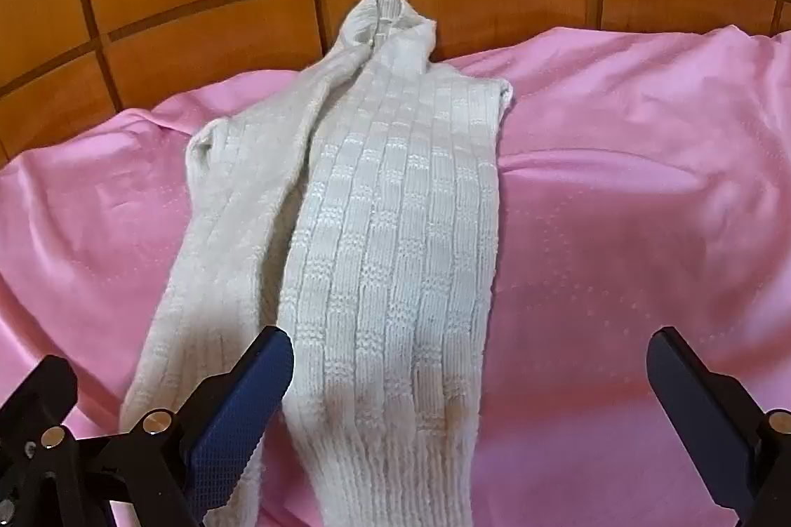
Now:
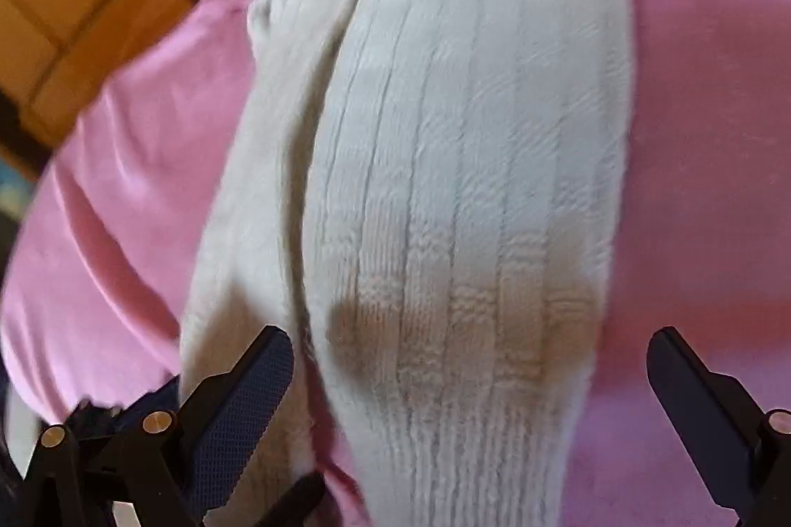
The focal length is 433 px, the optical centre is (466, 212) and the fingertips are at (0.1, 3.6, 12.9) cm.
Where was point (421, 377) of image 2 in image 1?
[371, 425]
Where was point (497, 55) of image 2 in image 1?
[414, 227]
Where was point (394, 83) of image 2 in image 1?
[344, 239]
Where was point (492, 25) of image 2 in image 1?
[410, 205]
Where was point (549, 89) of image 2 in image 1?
[445, 254]
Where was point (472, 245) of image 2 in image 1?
[396, 349]
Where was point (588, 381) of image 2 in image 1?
[476, 432]
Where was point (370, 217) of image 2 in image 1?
[330, 325]
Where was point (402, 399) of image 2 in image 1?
[360, 438]
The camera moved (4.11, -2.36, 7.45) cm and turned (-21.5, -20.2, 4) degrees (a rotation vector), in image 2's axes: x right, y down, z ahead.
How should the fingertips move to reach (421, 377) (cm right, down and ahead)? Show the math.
In image 1: (371, 425)
Lens distortion: too large to triangulate
Depth by eye ≈ 11.6 cm
Right of the camera ≈ -1.3 cm
Down from the camera ≈ 4.7 cm
Offset = (right, down, depth) - fingertips = (-1.3, 4.7, 11.6) - (0.1, 3.6, 12.9) = (-1.4, 1.1, -1.3) cm
Between the fingers? yes
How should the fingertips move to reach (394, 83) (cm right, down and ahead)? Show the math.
In image 1: (344, 239)
Lens distortion: small
Corrected for the turn = (344, 239) rotated by (21.5, 20.2, -4) degrees = (496, 76)
Shift in x = 496 - 394 = 102 px
Pixels from centre = 496 - 466 = 30 px
Depth = (focal length * move right - pixels from centre * move ahead) / shift = (433 * 4.11 - 30 * 7.45) / 102 = (1779.63 - 223.5) / 102 = 1556.13 / 102 = 15.3 cm
Right of the camera ≈ -2.7 cm
Down from the camera ≈ -4.7 cm
Offset = (right, down, depth) - fingertips = (-2.7, -4.7, 15.3) - (0.1, 3.6, 12.9) = (-2.8, -8.3, 2.4) cm
Between the fingers? no
